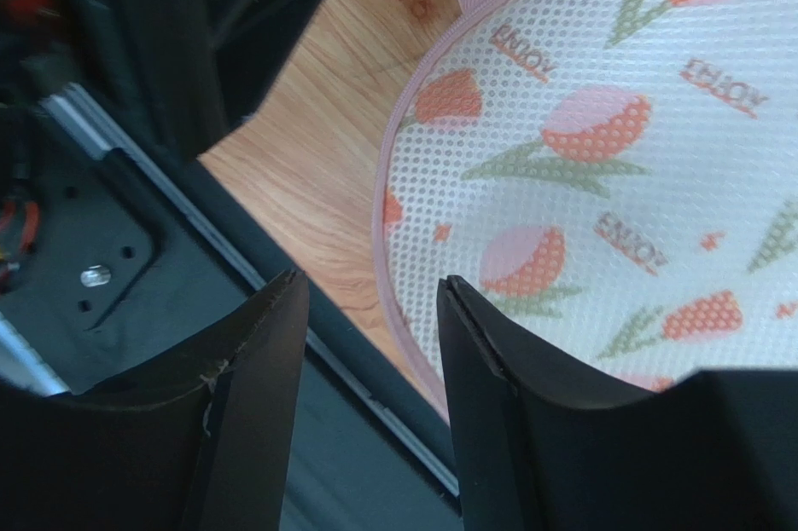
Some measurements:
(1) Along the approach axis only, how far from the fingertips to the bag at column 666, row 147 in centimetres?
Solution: Around 3.1 centimeters.
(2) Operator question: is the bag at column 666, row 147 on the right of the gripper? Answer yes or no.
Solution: Yes.
